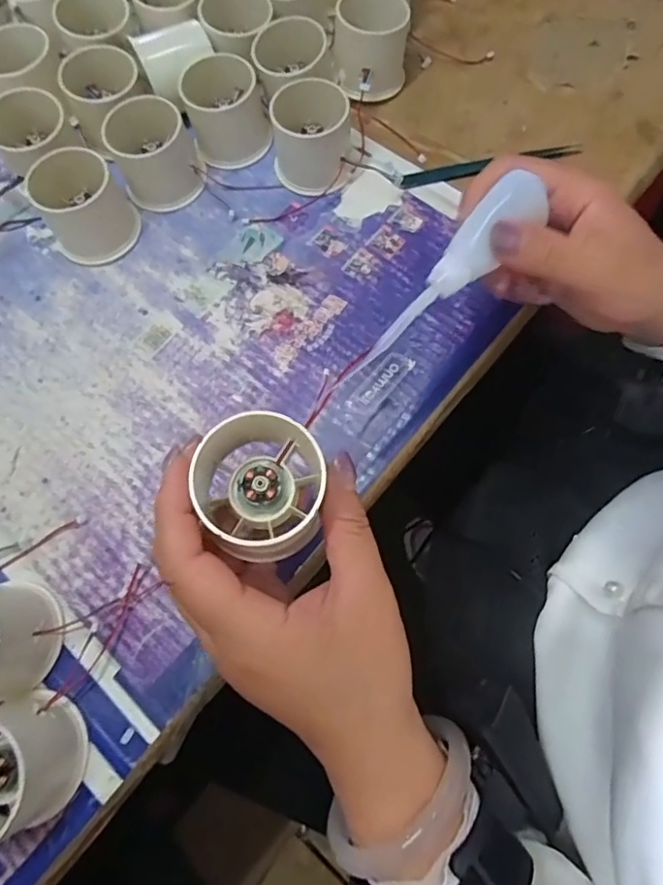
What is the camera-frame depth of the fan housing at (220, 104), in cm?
38.4
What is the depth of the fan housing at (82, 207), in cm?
37.2
